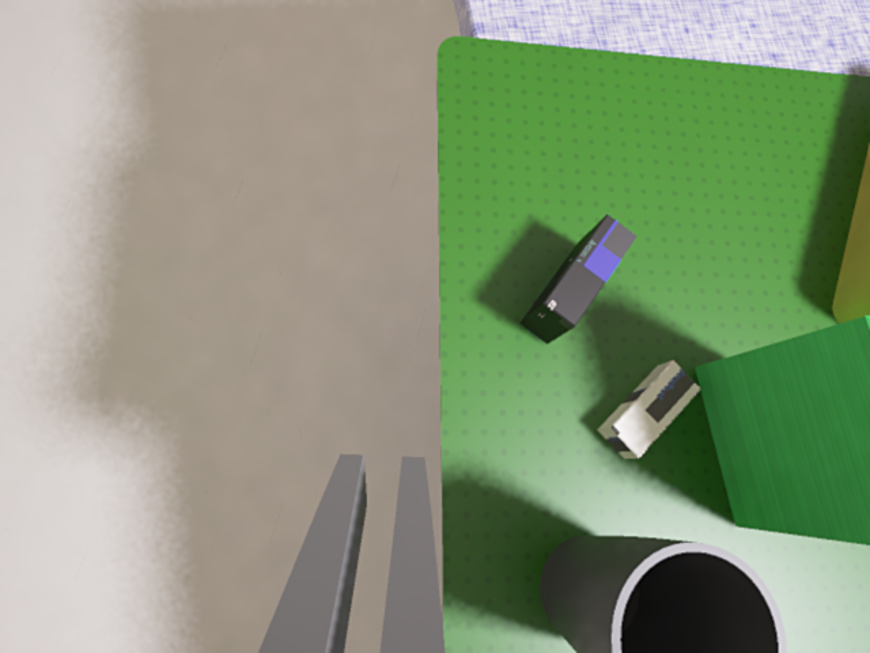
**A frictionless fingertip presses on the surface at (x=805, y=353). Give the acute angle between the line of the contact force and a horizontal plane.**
approximately 0 degrees

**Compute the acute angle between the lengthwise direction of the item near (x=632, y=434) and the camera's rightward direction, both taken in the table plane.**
approximately 43 degrees

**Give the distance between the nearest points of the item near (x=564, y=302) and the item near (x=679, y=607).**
approximately 10.5 centimetres

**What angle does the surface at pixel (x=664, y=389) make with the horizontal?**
approximately 0 degrees

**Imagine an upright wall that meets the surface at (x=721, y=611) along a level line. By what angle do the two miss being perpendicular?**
approximately 86 degrees

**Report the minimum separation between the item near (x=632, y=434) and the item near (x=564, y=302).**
approximately 5.6 centimetres

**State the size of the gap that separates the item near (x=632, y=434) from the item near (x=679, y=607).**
approximately 4.5 centimetres

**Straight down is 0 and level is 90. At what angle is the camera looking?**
approximately 16 degrees

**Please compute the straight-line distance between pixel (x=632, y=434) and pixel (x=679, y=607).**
approximately 8.7 centimetres

